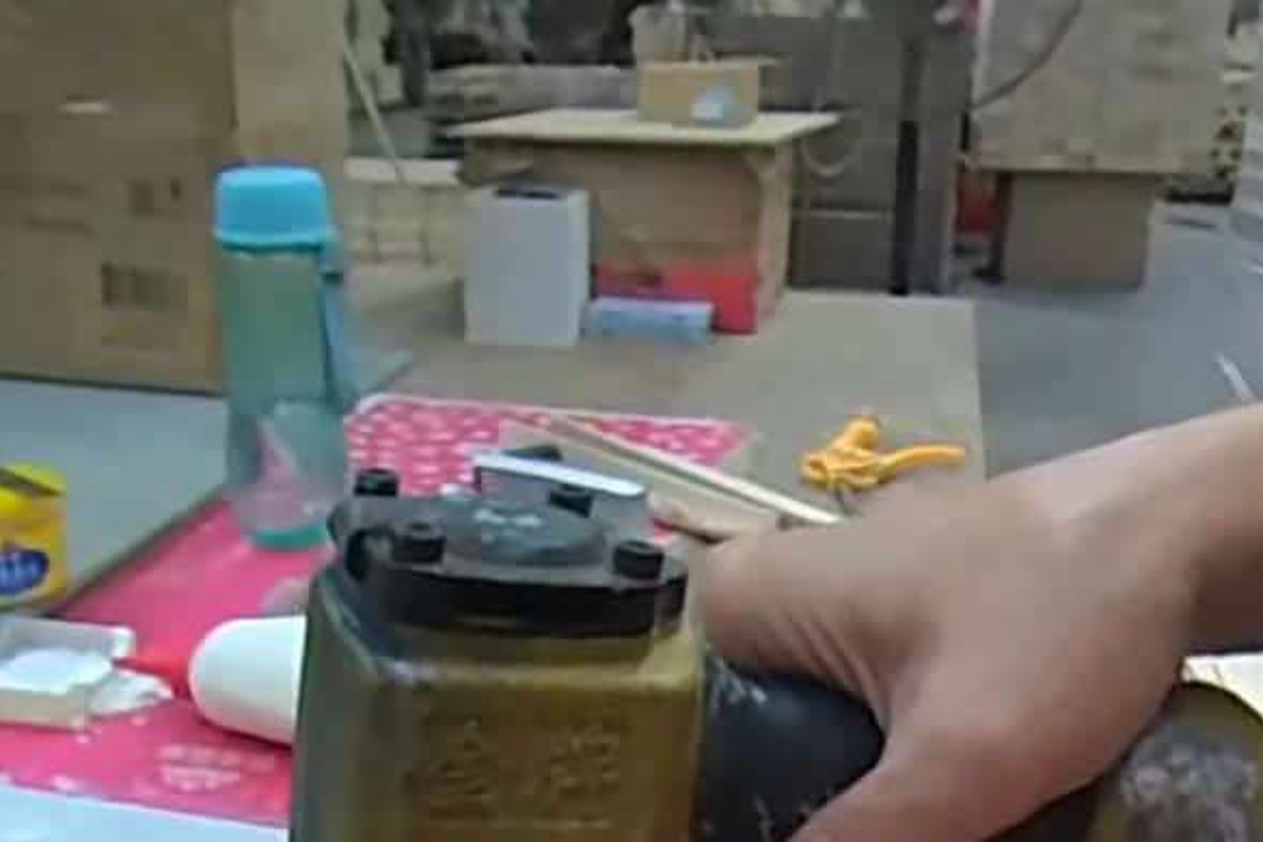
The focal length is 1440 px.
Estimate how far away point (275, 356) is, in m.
0.871
